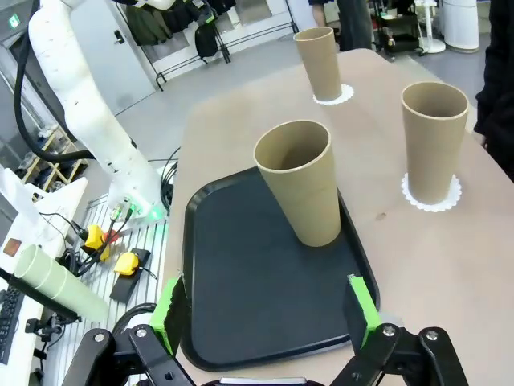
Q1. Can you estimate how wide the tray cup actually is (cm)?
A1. I'd estimate 7.3 cm.

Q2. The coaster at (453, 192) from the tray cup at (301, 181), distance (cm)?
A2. Roughly 26.2 cm.

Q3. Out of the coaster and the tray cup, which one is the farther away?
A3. The coaster is the farther one.

